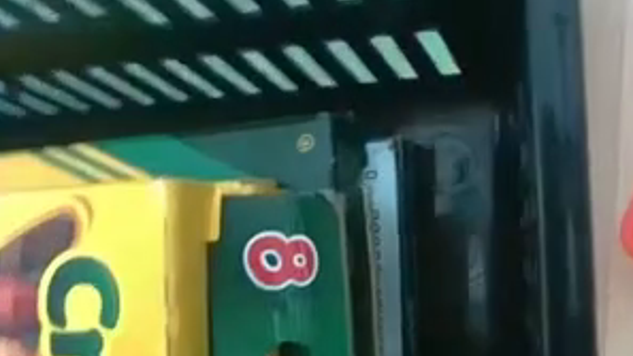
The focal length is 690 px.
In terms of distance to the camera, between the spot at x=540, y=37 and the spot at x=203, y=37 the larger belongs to the spot at x=203, y=37.
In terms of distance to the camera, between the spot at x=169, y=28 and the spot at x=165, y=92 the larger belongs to the spot at x=165, y=92.
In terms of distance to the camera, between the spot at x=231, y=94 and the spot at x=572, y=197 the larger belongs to the spot at x=231, y=94.
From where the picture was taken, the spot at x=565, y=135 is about 7.1 cm away.
